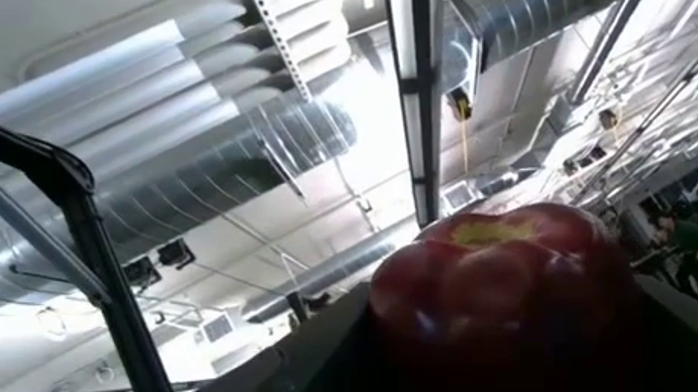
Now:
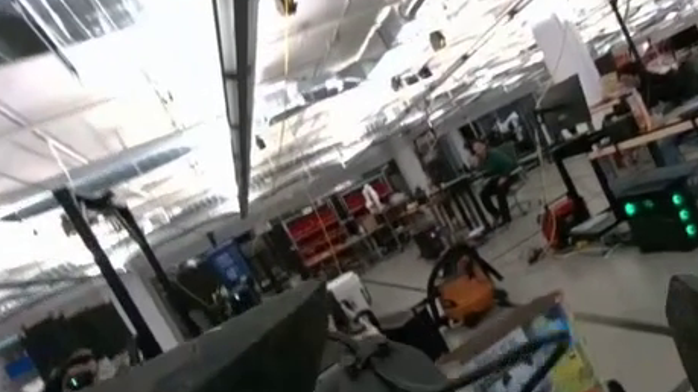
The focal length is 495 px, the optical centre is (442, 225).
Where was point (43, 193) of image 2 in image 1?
[277, 298]
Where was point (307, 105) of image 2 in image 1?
[486, 198]
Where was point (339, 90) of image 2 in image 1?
[515, 180]
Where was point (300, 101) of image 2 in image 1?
[479, 195]
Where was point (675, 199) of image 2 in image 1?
out of view
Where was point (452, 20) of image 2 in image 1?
[621, 96]
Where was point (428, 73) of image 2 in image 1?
[601, 152]
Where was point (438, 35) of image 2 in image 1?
[608, 114]
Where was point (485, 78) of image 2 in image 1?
[664, 147]
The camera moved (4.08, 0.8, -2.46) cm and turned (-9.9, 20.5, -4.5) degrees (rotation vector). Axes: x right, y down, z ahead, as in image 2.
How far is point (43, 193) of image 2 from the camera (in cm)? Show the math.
In image 1: (277, 298)
Lens distortion: small
Corrected for the turn = (277, 298) rotated by (9.9, -20.5, 4.5) degrees = (42, 194)
Shift in x = 42 − 43 = -1 px, too small to triangulate
Depth ≈ 437.5 cm
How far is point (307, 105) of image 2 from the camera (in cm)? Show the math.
In image 1: (486, 198)
Lens distortion: small
Corrected for the turn = (486, 198) rotated by (9.9, -20.5, 4.5) degrees = (310, 104)
Shift in x = 310 − 307 = 3 px, too small to triangulate
Depth ≈ 527.1 cm
